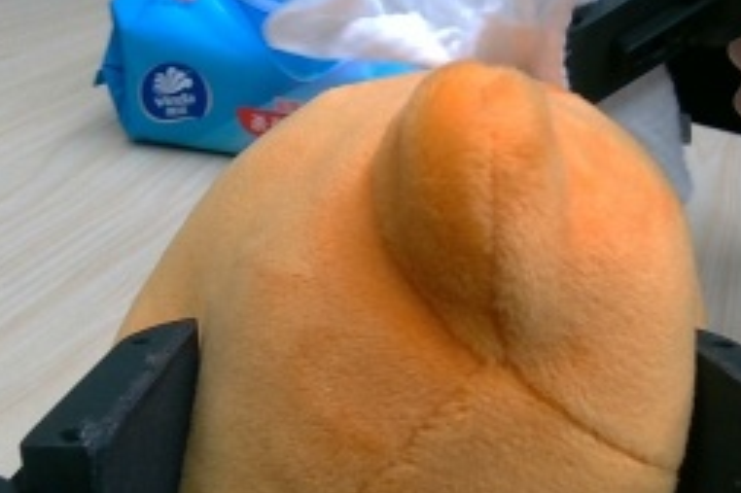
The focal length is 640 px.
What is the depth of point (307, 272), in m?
0.074
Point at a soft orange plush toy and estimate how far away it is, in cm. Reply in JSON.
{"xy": [427, 266], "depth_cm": 6.7}
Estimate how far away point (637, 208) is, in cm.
7.0
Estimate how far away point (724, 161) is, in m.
0.377
